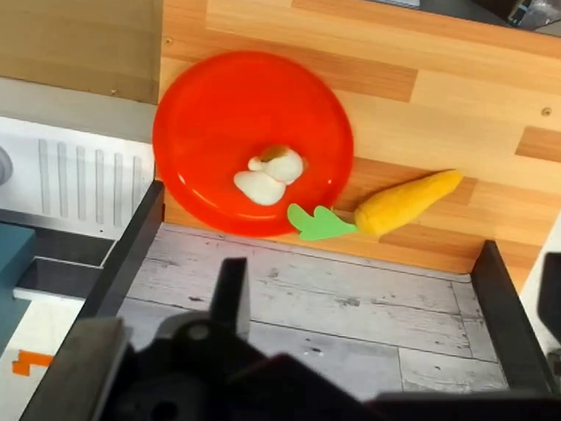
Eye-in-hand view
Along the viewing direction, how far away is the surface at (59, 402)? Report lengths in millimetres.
87 millimetres
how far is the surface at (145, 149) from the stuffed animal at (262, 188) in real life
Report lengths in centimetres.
13.4 centimetres
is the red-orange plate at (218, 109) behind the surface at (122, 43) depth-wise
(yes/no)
no
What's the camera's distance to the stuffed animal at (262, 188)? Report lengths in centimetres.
49.0 centimetres
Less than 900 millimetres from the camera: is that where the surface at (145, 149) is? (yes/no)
yes
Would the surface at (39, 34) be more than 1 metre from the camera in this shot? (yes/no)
no
